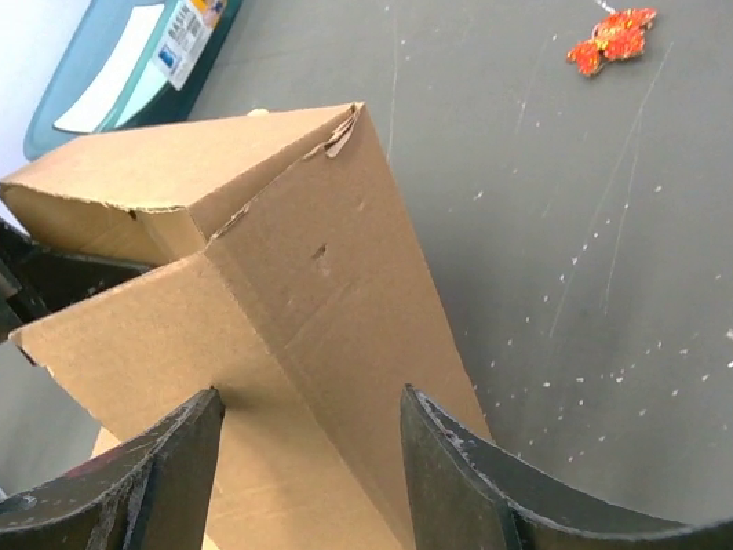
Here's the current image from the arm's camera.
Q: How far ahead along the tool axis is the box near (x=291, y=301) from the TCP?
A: 1.9 cm
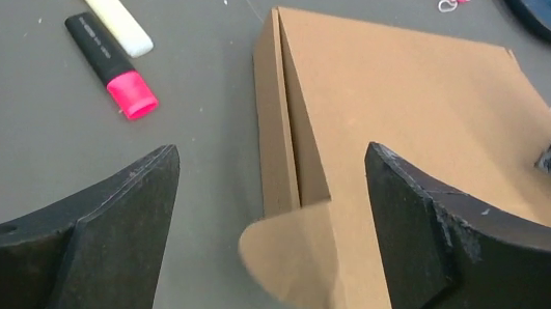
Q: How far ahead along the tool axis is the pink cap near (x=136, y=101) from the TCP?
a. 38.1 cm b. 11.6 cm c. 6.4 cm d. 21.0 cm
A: b
